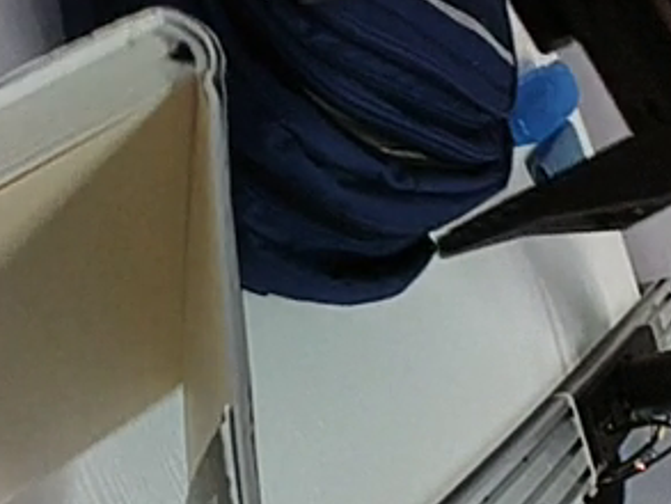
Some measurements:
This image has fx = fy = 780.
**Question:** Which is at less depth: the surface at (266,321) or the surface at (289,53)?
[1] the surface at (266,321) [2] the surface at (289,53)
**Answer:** [2]

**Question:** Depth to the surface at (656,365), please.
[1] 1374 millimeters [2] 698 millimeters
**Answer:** [2]

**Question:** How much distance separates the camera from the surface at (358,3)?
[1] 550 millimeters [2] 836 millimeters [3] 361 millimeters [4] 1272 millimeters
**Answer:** [3]

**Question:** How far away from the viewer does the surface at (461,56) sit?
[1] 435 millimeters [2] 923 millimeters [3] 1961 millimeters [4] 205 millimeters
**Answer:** [1]

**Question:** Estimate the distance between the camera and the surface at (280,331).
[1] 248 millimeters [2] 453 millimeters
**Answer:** [2]

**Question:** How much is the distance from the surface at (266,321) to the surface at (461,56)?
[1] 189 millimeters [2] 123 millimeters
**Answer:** [1]

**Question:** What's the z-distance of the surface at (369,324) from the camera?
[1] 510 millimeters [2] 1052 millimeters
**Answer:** [1]

